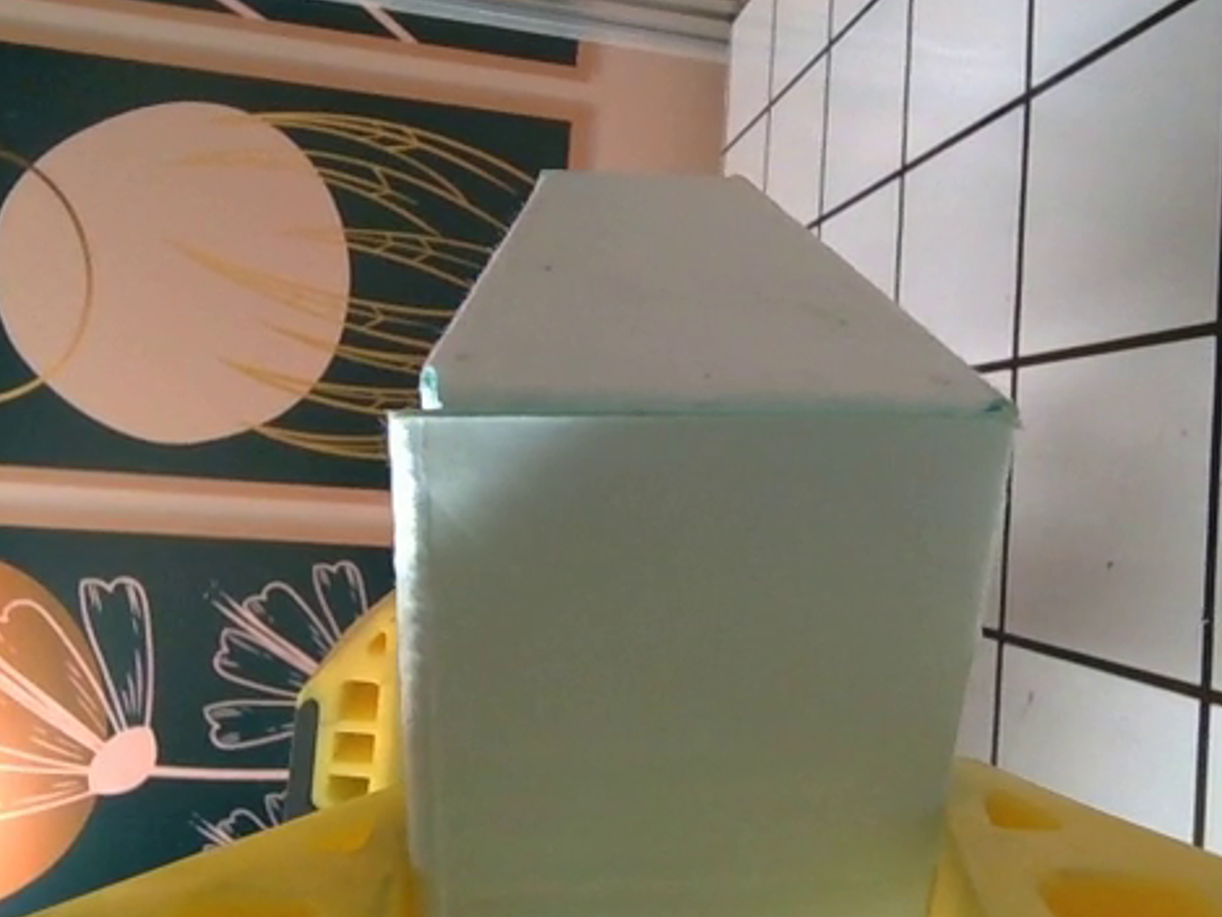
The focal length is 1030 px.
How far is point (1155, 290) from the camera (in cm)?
30.7
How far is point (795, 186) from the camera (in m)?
0.617
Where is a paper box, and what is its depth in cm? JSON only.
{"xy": [702, 480], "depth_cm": 6.7}
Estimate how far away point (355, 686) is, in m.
0.260
